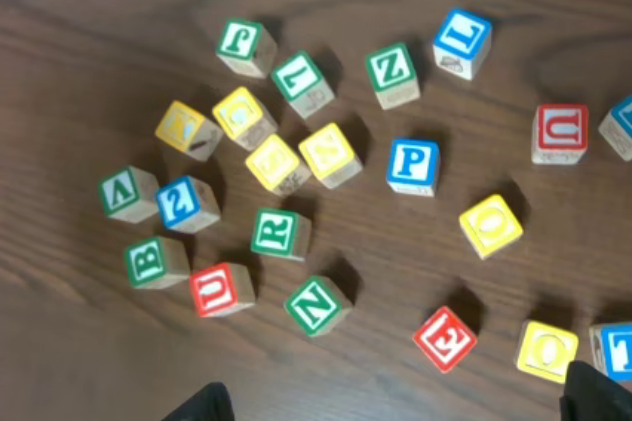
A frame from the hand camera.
If the photo were rotated a quarter turn counterclockwise, would the cube at 413,159 end up nearer the bottom or top?
top
Where would you grab the wooden block at 129,187, its right or left side, to pull it out toward the nearest side edge of the image?
left
If the cube at 413,159 tows the wooden block at 129,187 behind it, which way is the pair heading in the image, left or right?
right
